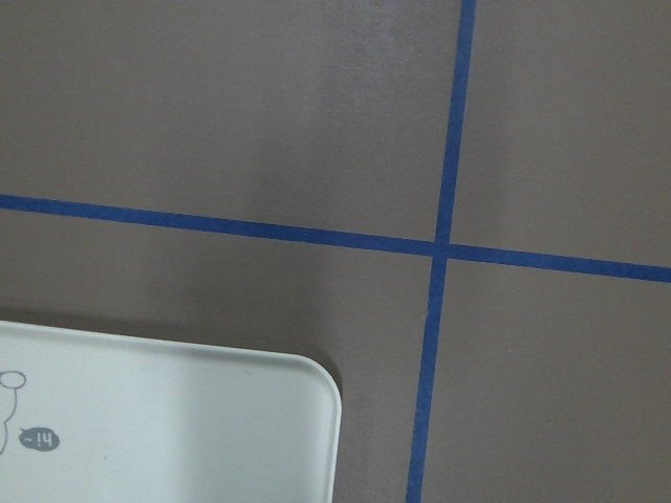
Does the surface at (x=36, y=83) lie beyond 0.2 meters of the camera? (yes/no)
yes
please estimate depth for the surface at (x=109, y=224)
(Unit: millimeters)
336 millimeters
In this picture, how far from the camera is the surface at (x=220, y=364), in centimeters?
33.0 centimeters
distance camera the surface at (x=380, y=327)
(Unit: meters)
0.331 meters
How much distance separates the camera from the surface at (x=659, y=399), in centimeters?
32.8 centimeters
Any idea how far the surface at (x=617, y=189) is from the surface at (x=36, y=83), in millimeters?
409 millimeters
